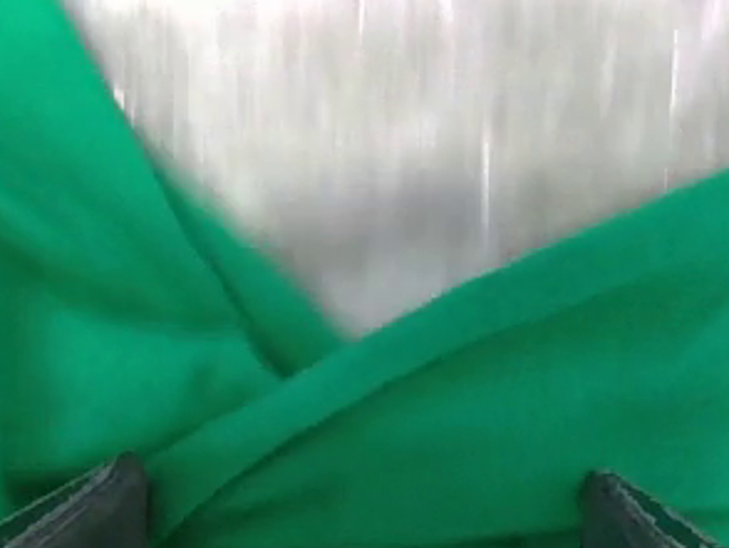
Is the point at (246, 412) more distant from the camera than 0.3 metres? nope
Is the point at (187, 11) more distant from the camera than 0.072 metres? yep
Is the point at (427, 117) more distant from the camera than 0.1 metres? yep
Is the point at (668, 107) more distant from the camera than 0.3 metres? nope
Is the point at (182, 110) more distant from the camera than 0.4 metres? nope
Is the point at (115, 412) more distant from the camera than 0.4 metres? nope
